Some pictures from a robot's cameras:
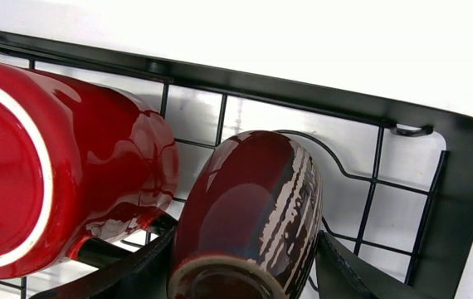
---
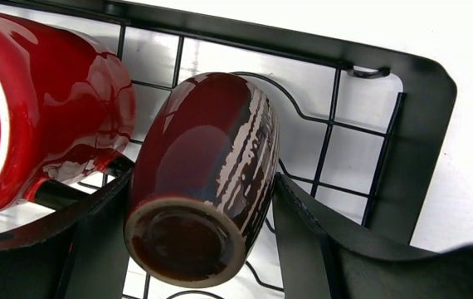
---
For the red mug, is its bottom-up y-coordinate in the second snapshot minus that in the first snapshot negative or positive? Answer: positive
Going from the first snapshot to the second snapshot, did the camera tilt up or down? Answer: down
